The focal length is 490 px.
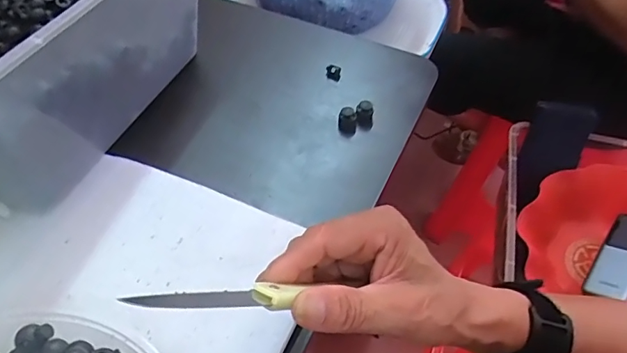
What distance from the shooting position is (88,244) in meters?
0.37

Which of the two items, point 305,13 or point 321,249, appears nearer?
point 321,249

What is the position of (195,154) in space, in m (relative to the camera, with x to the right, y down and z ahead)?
(-0.108, -0.020, 0.448)

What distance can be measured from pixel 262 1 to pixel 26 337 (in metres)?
0.52

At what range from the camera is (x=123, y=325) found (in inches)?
13.12

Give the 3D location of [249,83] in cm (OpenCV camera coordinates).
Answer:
(-6.4, -9.3, 49.1)

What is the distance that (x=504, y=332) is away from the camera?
0.30m

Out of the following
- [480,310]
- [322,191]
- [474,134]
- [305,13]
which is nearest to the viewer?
[480,310]

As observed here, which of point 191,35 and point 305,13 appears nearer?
point 191,35

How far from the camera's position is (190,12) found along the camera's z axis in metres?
0.47

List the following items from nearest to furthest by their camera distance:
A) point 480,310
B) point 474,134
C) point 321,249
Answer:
point 321,249 → point 480,310 → point 474,134

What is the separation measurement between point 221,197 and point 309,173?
3.34 inches

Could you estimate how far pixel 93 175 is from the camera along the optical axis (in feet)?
1.34

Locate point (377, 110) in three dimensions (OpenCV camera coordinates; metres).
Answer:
(0.063, -0.065, 0.477)

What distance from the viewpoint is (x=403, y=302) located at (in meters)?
0.26

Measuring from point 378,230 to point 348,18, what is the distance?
0.47 metres

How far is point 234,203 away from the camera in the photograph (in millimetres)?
382

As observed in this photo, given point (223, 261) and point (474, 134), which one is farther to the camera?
point (474, 134)

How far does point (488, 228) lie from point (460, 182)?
0.28 metres

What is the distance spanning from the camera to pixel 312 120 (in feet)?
1.55

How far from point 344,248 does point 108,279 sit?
18.8 cm

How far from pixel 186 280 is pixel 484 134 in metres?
0.94

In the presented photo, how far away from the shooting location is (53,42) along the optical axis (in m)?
0.32
